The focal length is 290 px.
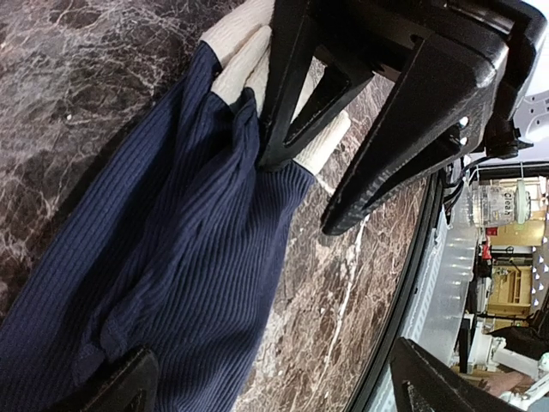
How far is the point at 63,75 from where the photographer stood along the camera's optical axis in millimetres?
77

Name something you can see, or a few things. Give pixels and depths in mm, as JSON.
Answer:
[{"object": "cloth", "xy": [171, 257], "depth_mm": 85}, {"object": "cream waistband", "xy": [244, 34], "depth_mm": 101}]

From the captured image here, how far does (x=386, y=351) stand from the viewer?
24.9 centimetres

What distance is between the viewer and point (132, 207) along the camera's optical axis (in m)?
0.090

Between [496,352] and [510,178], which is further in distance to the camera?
[496,352]

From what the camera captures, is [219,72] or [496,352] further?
[496,352]

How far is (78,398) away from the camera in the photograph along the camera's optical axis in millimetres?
53

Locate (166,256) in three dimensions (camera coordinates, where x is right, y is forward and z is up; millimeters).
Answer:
(-30, 84, -15)

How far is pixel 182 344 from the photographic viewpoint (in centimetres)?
9.3

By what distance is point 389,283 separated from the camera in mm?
247

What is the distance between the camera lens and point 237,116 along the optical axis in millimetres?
103

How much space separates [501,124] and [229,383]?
46.9 cm

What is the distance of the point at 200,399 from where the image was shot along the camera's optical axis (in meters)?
0.096

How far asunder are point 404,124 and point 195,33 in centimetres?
9.8

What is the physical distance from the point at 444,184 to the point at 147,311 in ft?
1.474

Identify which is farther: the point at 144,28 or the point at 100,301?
the point at 144,28

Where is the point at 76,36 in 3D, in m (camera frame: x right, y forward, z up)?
(-0.069, 0.078, 0.062)

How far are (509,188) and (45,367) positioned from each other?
893 millimetres
